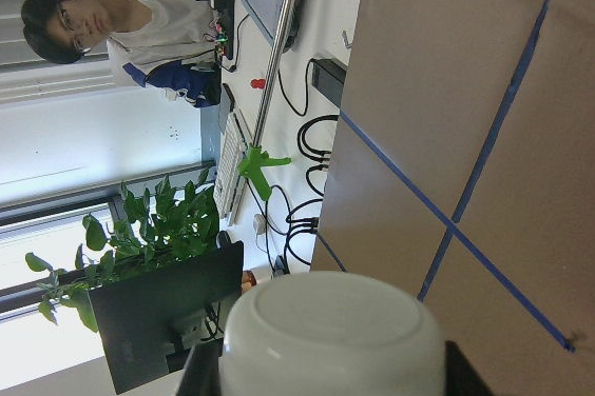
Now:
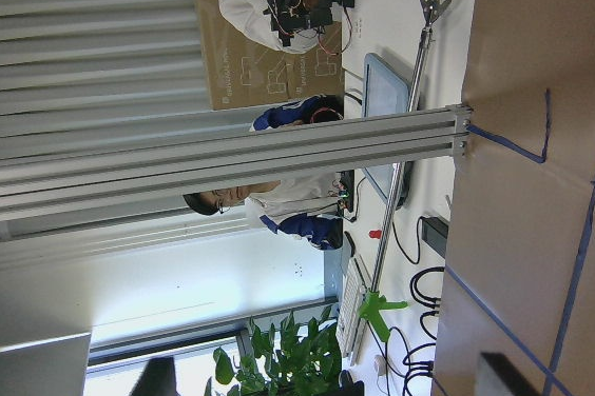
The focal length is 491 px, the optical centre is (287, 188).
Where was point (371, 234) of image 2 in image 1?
[254, 84]
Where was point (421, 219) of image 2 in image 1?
[312, 62]
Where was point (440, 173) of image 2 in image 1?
[337, 4]
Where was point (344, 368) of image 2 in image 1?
[222, 228]
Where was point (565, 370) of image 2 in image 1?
[471, 220]
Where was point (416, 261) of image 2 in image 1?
[302, 113]
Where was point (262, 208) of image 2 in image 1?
[126, 53]
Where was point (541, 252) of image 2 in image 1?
[462, 85]
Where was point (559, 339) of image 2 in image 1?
[469, 187]
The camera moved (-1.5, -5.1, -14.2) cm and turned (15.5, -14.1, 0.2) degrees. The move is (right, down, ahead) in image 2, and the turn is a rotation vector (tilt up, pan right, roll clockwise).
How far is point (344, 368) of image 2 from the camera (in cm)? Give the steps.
Match in image 1: (222, 228)
Lens distortion: small
Corrected for the turn = (222, 228) rotated by (-15.5, 14.1, -0.2) degrees = (344, 369)
Disparity in y = 369 - 368 = 1 px, too small to triangulate
Estimated depth ≈ 171.9 cm
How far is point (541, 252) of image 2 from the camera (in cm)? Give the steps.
Match in image 1: (462, 85)
Lens distortion: small
Corrected for the turn = (462, 85) rotated by (-15.5, 14.1, -0.2) degrees = (609, 215)
Disparity in x = 609 - 541 = 68 px
Pixels from centre = 609 - 287 = 322 px
Depth = (focal length * move right - pixels from centre * move ahead) / disparity = (491 * (-1.5) - 322 * (-14.2)) / 68 = (-736.5 - (-4572.4)) / 68 = 3835.9 / 68 = 56.4 cm
